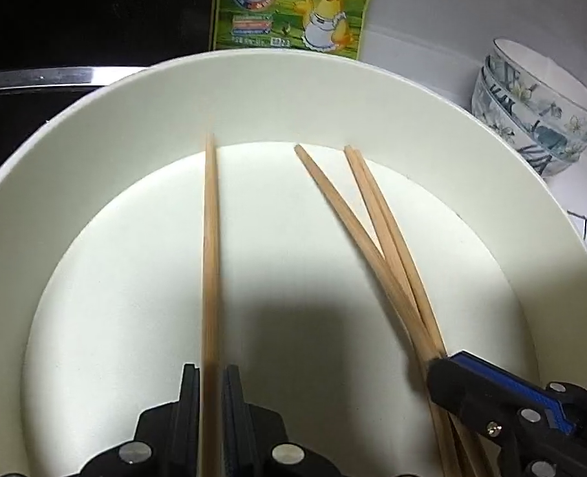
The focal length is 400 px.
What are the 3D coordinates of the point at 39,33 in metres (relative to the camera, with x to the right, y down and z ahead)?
(-0.178, -0.162, 0.224)

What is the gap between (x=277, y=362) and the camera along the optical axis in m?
0.157

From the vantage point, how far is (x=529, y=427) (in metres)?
0.092

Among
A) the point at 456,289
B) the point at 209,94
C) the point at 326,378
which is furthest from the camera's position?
the point at 456,289

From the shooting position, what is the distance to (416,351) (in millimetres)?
173

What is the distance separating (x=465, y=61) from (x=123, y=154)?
1.144 feet

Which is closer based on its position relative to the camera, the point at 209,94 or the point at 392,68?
the point at 209,94

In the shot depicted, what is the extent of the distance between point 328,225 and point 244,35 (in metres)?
0.191

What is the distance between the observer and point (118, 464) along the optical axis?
6.4 centimetres

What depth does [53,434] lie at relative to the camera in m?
0.116

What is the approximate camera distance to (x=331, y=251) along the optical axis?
194 millimetres

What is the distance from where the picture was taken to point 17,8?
201 millimetres

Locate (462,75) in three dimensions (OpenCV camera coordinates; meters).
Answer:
(0.181, -0.167, 0.360)

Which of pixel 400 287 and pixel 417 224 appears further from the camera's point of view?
pixel 417 224

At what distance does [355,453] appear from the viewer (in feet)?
0.472

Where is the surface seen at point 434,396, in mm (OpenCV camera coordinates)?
(57, 58, 138)

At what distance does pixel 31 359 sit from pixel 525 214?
25.7 cm

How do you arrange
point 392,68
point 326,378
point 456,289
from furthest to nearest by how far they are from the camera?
point 392,68, point 456,289, point 326,378

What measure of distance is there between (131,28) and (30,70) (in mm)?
95

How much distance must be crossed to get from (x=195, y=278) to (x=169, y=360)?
0.039 m

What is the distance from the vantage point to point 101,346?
0.141 metres

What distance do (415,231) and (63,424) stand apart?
0.197m

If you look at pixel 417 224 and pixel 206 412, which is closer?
pixel 206 412
